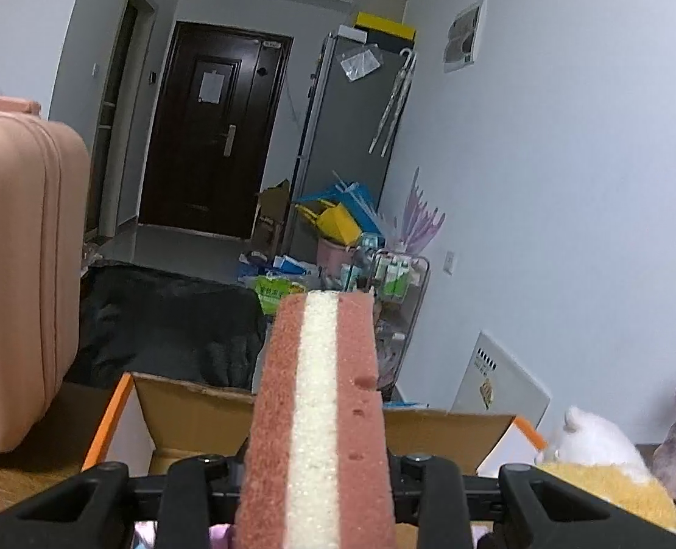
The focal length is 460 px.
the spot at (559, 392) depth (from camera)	99.8cm
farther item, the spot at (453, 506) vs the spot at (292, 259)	The spot at (292, 259)
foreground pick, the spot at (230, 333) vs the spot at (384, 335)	The spot at (230, 333)
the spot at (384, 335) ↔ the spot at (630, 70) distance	146.7cm
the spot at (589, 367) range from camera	92.2cm
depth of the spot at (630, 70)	88.0cm
